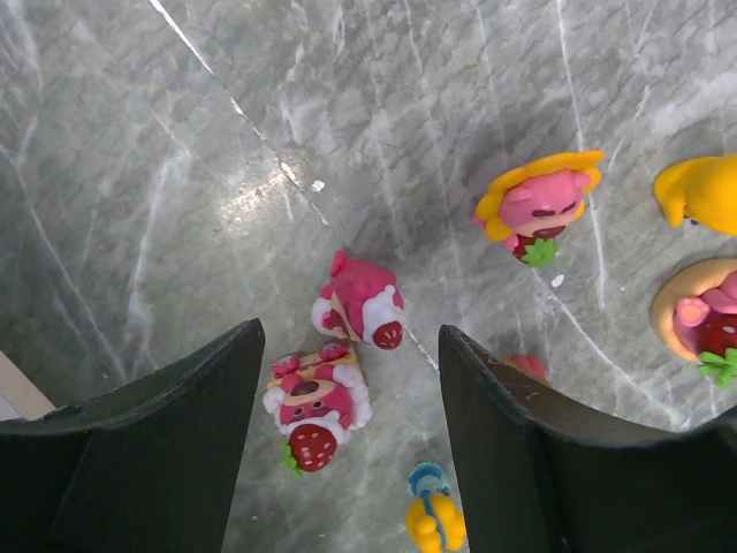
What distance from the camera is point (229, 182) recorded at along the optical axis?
23.7cm

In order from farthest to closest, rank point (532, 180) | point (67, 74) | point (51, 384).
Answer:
point (51, 384) > point (67, 74) > point (532, 180)

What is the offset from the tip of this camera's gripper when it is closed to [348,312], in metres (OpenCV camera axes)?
(-0.002, -0.003, 0.051)

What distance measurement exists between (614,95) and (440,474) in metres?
0.234

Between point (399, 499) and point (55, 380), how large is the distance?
8.56 inches

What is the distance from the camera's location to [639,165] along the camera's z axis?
240 millimetres

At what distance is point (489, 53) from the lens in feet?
0.742

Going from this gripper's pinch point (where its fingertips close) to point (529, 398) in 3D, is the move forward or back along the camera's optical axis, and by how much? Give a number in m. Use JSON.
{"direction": "back", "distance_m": 0.064}

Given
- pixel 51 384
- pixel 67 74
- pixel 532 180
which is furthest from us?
pixel 51 384

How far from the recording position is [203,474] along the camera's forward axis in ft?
0.327

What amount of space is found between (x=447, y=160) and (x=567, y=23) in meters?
0.089

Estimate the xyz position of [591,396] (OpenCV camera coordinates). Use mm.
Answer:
(135, 71, 270)

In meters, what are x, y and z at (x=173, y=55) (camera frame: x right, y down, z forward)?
(-0.097, -0.112, 0.223)

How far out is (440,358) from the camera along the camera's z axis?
0.147 meters

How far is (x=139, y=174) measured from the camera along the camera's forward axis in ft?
0.771

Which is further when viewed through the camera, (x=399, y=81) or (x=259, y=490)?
(x=259, y=490)

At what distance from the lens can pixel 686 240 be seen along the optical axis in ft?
0.820

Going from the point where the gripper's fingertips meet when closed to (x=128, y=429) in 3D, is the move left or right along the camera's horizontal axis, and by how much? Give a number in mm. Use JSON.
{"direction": "left", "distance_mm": 31}

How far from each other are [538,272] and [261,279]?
0.154 m

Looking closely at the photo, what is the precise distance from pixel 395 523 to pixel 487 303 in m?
0.154

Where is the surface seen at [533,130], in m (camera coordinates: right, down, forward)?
(0.087, -0.078, 0.235)

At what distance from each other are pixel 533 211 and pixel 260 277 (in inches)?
5.68

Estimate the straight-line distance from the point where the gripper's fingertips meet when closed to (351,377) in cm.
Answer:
8.6

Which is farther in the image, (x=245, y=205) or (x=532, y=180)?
(x=245, y=205)

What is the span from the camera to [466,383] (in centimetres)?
10.5

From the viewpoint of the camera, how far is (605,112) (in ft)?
0.767

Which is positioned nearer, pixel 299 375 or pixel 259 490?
pixel 299 375
